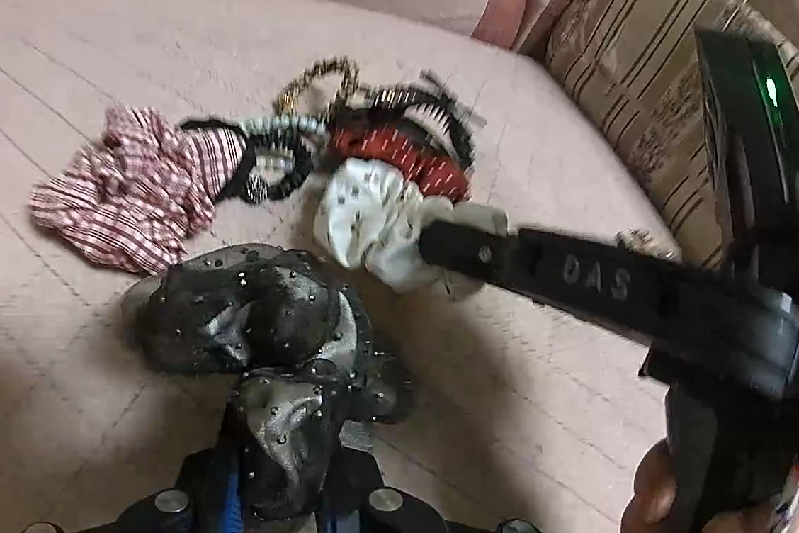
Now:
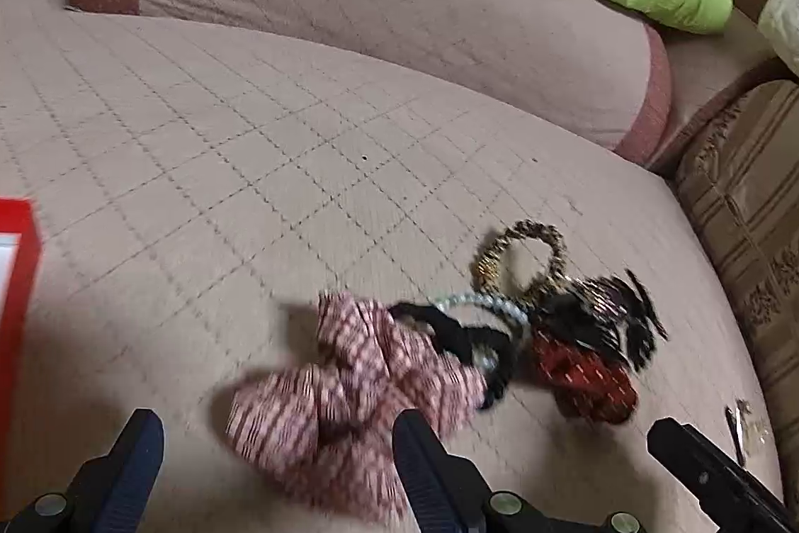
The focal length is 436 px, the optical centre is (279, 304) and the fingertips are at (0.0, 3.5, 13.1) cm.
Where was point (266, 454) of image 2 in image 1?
[57, 214]
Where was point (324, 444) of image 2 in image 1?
[102, 202]
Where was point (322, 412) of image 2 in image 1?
[96, 176]
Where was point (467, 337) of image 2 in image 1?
[258, 142]
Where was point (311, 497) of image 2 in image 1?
[99, 250]
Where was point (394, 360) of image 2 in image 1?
[164, 141]
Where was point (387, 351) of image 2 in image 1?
[160, 136]
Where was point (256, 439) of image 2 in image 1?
[49, 204]
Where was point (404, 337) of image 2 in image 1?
[171, 125]
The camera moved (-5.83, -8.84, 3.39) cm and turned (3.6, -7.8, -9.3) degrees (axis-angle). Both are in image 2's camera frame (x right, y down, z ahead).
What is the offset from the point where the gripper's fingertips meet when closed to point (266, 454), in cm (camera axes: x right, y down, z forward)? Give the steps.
Same point in image 1: (57, 214)
Lens distortion: too large to triangulate
Estimated depth ≈ 14.0 cm
Right of the camera ≈ -0.4 cm
Down from the camera ≈ 5.0 cm
Offset = (right, down, depth) − fingertips = (-0.4, 5.0, 14.0) − (0.0, 3.5, 13.1) = (-0.4, 1.5, 0.9) cm
Between the fingers? maybe
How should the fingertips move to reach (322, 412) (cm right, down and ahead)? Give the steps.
Same point in image 1: (96, 176)
Lens distortion: too large to triangulate
Estimated depth ≈ 14.2 cm
Right of the camera = (x − centre x) × depth / focal length = (322 − 279) × 14.2 / 436 = 1.4 cm
Down from the camera = (y − centre y) × depth / focal length = (412 − 304) × 14.2 / 436 = 3.5 cm
Offset = (right, down, depth) − fingertips = (1.4, 3.5, 14.2) − (0.0, 3.5, 13.1) = (1.4, 0.0, 1.1) cm
Between the fingers? maybe
